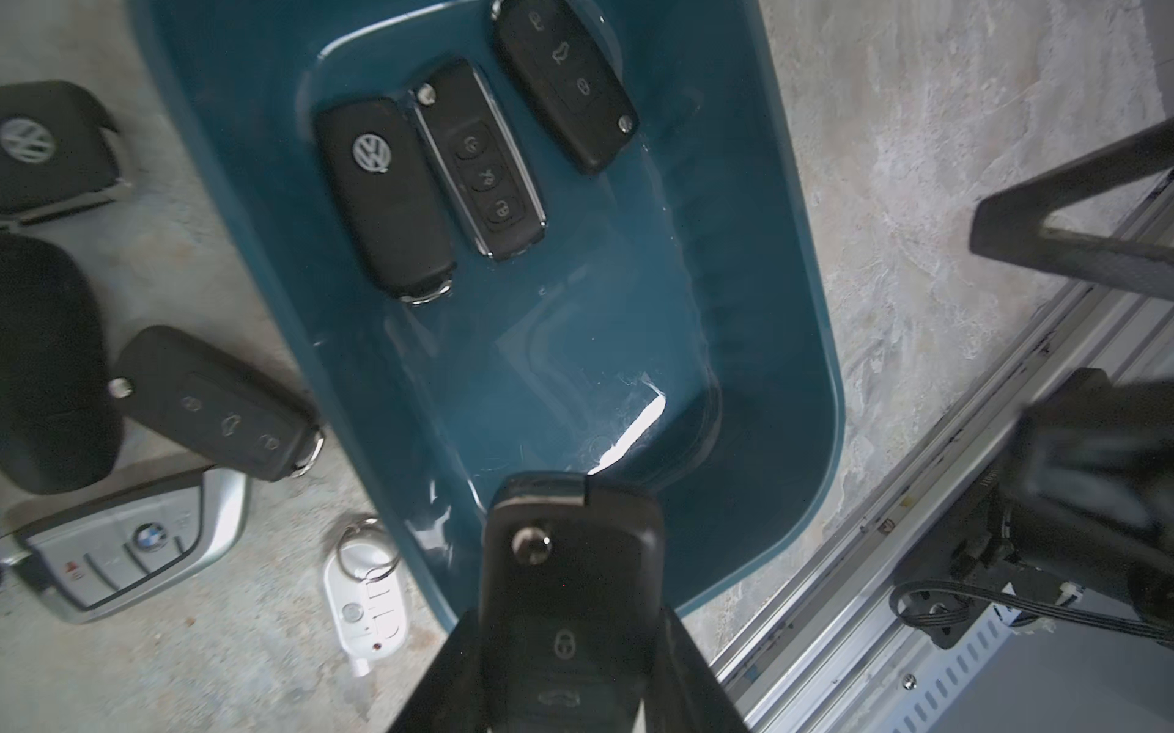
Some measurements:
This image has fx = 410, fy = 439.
> Imagine showing someone this image flipped left-to-right; which object would they see farther right, the car key near 189,390 or the black key near 381,179?
A. the car key
B. the black key
A. the car key
> Cropping in from just one edge, from which edge, top or bottom, would the car key near 189,390 survive longer than the black key near 381,179?
A. top
B. bottom
A. top
> Sweeping across the picture rightward, which of the black key near 381,179 or the car key near 189,390 gets touched first?
A. the black key
B. the car key
B. the car key
